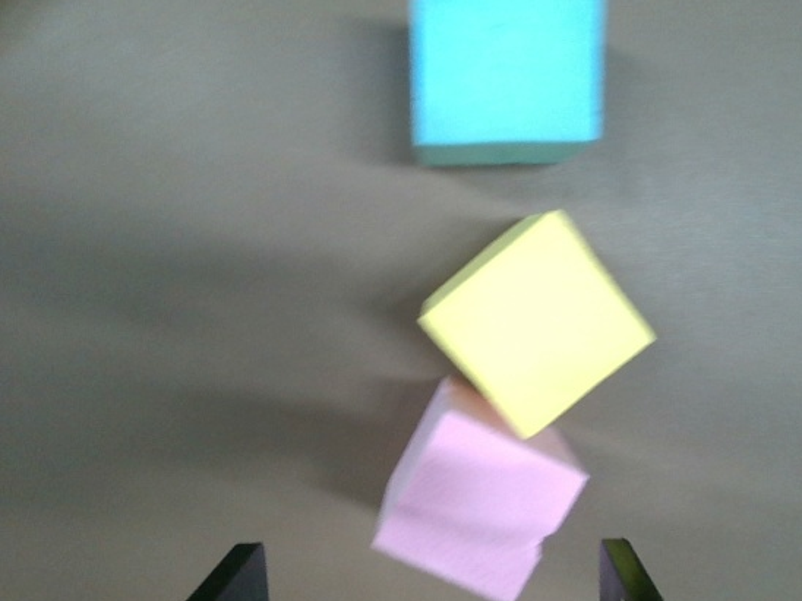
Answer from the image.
Prompt: Select right or left: which side of the pink block near x=476, y=496 is the gripper on in the image?
A: left B: right
Response: A

Prompt: vertically in the picture, does the blue block near x=505, y=60 go down or up to reach the yellow block near x=534, y=320?
A: down B: up
Response: A

Prompt: The yellow block near x=534, y=320 needs to end up where the pink block near x=476, y=496 is; how far left/right, up/down and forward/back should it go by the camera's axes?
A: right: 0.8 in; up: 2.6 in; forward: 0.5 in B: left: 0.8 in; up: 2.6 in; forward: 0.5 in C: right: 0.8 in; down: 2.6 in; forward: 0.5 in D: left: 0.8 in; down: 2.6 in; forward: 0.5 in
Response: D

Prompt: Relative to the gripper, is the blue block near x=505, y=60 on the right?
A: No B: Yes
Response: B

Prompt: i'm wondering: would 0.65 in forward take the fingertips past the blue block near x=505, y=60?
A: Yes B: No
Response: B

